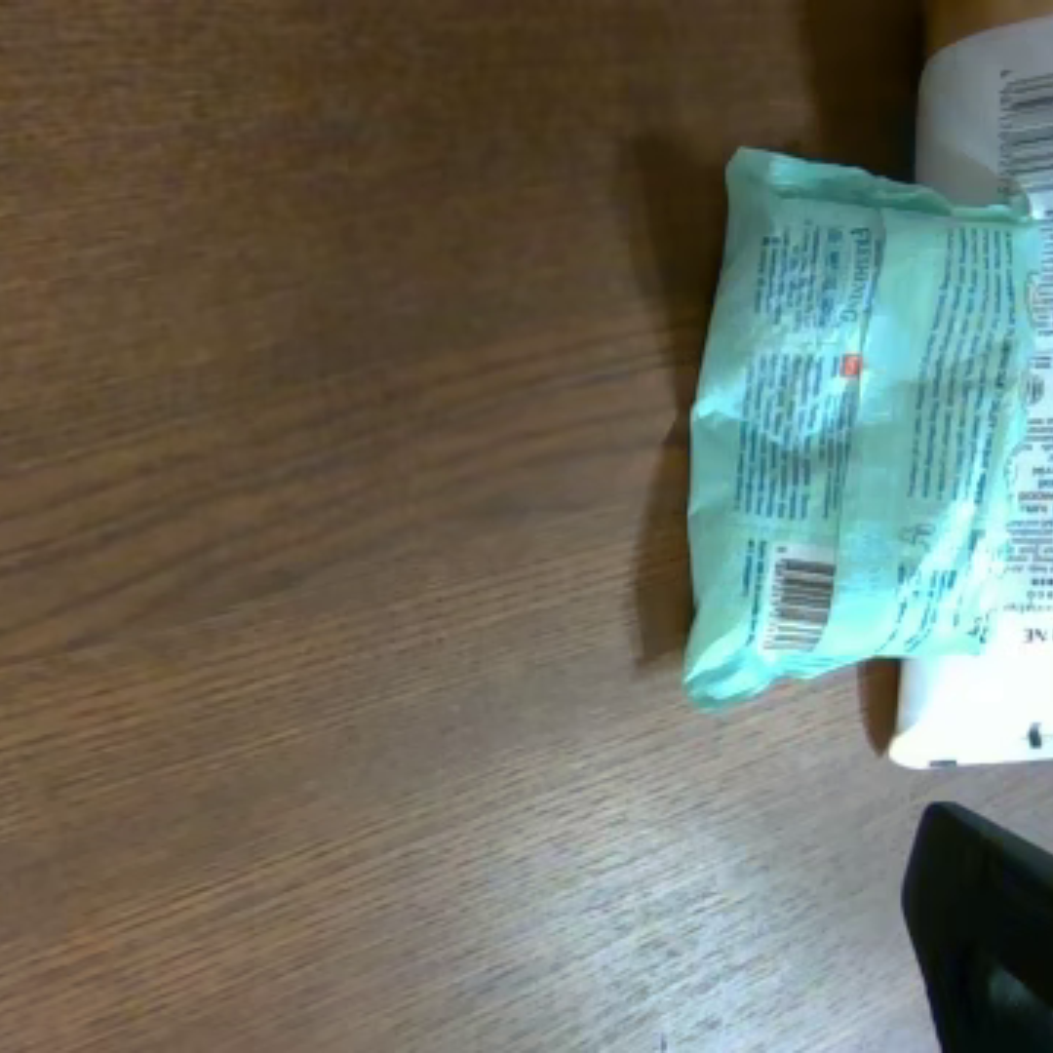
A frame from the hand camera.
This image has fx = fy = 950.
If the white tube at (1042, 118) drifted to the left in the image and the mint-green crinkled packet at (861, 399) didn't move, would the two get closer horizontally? yes
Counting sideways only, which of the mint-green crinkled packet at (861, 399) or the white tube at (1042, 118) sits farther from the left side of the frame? the white tube
